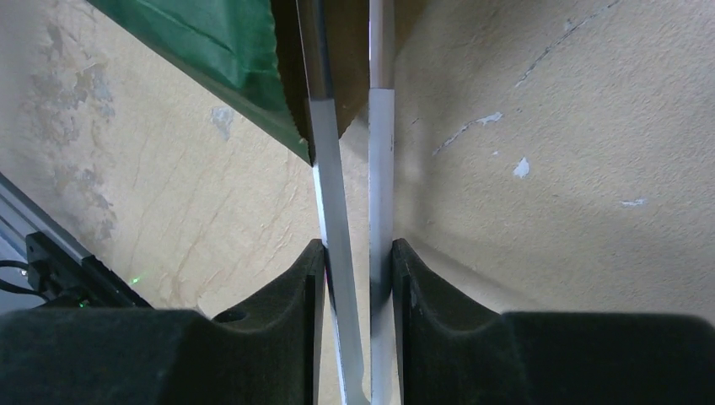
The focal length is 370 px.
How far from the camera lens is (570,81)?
120 mm

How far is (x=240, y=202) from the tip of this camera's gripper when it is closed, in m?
0.091

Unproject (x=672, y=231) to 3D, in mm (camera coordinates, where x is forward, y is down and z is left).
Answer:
(119, 8, -102)

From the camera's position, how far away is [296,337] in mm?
69

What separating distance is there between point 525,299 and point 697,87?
9.0 cm

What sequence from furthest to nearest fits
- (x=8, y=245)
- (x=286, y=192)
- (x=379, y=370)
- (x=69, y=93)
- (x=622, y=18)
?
1. (x=8, y=245)
2. (x=69, y=93)
3. (x=286, y=192)
4. (x=379, y=370)
5. (x=622, y=18)

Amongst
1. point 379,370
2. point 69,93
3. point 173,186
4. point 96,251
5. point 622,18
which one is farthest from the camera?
point 96,251

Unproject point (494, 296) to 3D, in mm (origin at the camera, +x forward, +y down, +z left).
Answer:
(154, 38, -55)

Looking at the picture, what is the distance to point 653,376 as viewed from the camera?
0.031m

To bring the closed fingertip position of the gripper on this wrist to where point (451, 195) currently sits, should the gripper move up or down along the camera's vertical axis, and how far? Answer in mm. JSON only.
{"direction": "up", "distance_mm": 21}

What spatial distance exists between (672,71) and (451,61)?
0.067 meters

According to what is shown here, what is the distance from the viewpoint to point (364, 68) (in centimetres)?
13.1

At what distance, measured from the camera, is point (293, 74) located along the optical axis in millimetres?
114

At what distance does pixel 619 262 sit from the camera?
0.129 metres

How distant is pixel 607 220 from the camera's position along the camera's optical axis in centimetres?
12.7

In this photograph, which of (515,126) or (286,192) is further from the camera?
(286,192)

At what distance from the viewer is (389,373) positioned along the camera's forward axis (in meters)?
0.149

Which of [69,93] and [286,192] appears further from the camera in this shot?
[69,93]

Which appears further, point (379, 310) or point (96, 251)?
point (96, 251)

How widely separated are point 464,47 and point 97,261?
0.341m

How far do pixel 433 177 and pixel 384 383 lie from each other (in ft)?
0.287

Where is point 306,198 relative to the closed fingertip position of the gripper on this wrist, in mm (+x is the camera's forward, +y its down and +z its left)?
(35, -20, 28)

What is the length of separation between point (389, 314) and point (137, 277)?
237mm

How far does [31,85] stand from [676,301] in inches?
16.11

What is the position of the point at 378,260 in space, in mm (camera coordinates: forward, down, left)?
(135, 20, -5)

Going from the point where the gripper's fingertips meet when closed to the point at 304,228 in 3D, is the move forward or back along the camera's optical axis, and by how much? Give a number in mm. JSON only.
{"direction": "forward", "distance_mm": 41}

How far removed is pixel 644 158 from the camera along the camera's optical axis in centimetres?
11.7
